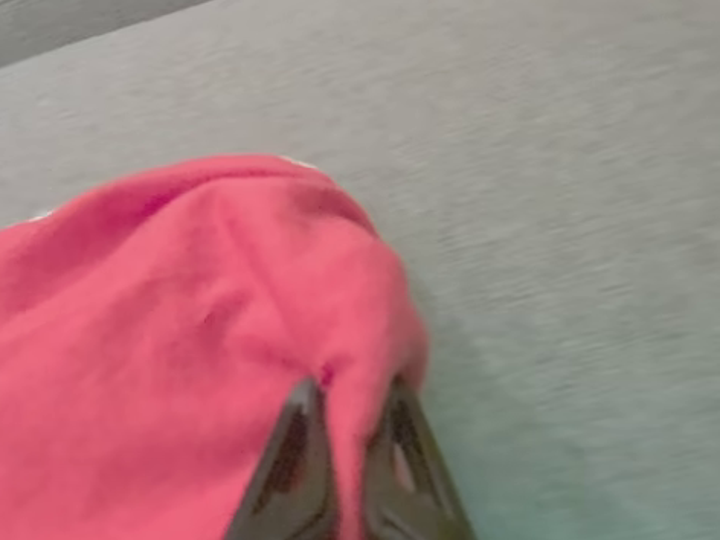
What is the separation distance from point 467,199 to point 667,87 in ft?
0.225

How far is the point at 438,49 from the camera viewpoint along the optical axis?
0.248 m

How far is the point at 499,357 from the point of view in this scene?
0.166 m

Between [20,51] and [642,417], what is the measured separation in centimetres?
39.3

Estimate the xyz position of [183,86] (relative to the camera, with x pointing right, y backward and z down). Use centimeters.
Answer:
(-6.0, -26.1, -6.2)

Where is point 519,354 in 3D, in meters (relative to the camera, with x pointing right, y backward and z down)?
(0.035, -0.166, 0.019)

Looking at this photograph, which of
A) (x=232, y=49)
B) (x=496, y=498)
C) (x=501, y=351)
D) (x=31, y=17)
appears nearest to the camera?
(x=496, y=498)

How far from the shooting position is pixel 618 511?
0.141 metres

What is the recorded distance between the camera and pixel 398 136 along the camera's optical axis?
0.220 m

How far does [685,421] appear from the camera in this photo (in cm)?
15.1

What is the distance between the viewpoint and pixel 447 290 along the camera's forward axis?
180 mm

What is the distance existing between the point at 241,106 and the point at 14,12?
0.241 meters

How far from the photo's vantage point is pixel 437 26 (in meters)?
0.257

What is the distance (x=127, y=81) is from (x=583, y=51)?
154mm

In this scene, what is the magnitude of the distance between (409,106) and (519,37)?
46mm

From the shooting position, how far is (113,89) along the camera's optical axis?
269 mm

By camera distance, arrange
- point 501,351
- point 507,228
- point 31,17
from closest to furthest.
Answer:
point 501,351, point 507,228, point 31,17

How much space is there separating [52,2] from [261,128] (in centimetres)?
24.6

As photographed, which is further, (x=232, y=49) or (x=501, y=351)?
(x=232, y=49)

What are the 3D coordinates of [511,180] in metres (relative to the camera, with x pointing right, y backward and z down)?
(0.040, -0.201, -0.023)

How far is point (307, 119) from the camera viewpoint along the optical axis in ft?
0.765
